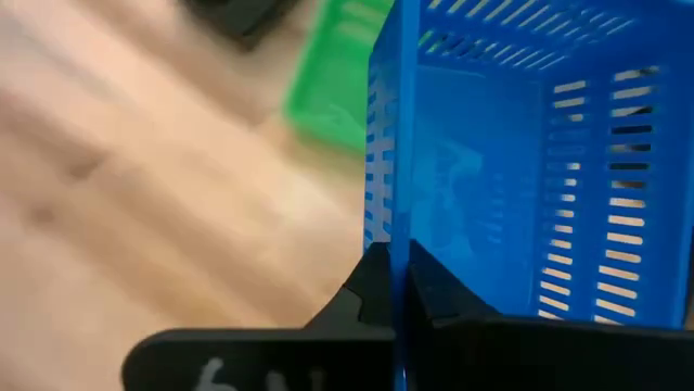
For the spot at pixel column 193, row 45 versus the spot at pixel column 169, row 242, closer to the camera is the spot at pixel column 169, row 242.
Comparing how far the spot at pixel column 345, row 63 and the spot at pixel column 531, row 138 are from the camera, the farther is the spot at pixel column 345, row 63.
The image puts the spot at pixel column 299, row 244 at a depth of 33.3 cm.
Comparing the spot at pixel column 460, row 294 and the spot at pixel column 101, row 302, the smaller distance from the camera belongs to the spot at pixel column 460, row 294.
